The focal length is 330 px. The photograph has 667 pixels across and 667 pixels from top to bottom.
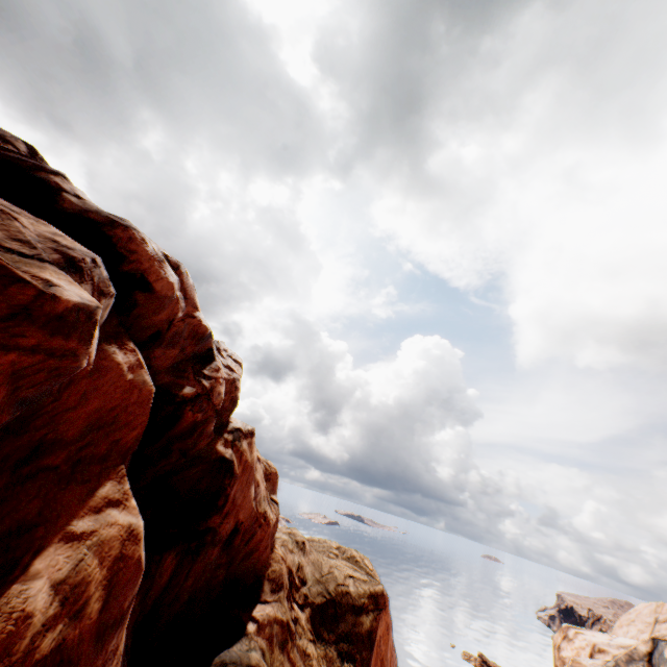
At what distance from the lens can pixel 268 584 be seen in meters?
13.9

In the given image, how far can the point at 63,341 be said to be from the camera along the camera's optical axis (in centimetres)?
405

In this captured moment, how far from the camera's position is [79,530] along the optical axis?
546cm

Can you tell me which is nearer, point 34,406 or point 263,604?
point 34,406

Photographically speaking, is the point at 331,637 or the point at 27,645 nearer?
the point at 27,645

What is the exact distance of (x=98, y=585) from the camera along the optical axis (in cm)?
534

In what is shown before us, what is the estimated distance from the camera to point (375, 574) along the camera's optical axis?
21.1m

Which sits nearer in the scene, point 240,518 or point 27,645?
point 27,645

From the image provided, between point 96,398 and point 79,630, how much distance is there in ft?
11.2

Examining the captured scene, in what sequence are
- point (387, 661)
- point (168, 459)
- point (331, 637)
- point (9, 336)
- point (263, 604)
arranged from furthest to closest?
point (387, 661) > point (331, 637) > point (263, 604) > point (168, 459) > point (9, 336)

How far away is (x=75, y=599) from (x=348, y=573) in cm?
1704

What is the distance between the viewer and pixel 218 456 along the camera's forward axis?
11234 millimetres

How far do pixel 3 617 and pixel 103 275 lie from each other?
4.72 metres

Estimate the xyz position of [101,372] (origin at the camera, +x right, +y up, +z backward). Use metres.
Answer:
(-4.17, -0.70, -5.99)

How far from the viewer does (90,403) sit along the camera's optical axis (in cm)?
593

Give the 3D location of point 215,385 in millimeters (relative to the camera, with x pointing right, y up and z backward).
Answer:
(-4090, -1784, -11531)

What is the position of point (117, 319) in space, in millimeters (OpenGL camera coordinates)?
(-4430, 288, -6832)

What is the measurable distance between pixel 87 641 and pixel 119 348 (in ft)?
15.1

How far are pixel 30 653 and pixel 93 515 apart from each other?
6.30 ft

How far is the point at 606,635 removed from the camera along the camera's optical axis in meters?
28.3

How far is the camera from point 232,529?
41.2 feet

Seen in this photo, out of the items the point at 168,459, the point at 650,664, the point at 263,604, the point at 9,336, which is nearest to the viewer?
the point at 9,336

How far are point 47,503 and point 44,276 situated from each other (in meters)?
3.85
